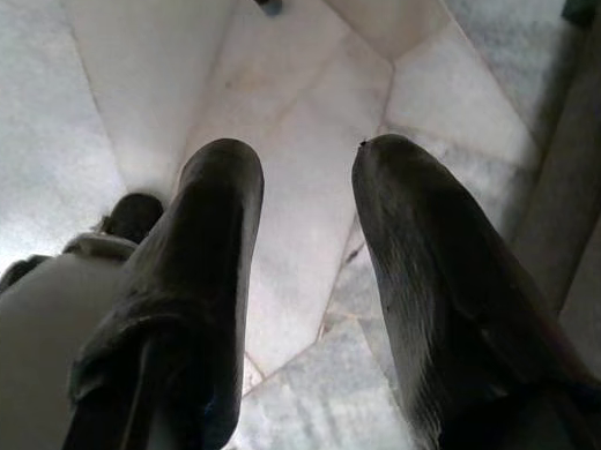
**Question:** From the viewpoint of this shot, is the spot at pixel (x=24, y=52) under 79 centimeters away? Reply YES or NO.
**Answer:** YES

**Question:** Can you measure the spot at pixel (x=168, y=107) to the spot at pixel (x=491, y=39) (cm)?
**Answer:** approx 46.1 centimeters

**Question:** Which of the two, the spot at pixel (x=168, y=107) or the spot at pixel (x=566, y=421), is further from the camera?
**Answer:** The spot at pixel (x=168, y=107) is the more distant one.

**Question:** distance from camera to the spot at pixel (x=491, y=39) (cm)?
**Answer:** Roughly 65.7 centimeters from the viewpoint.

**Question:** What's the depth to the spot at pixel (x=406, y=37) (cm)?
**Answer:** The depth is 63.4 centimeters.

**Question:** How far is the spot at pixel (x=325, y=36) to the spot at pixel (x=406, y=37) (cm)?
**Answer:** My estimate is 11.4 centimeters.

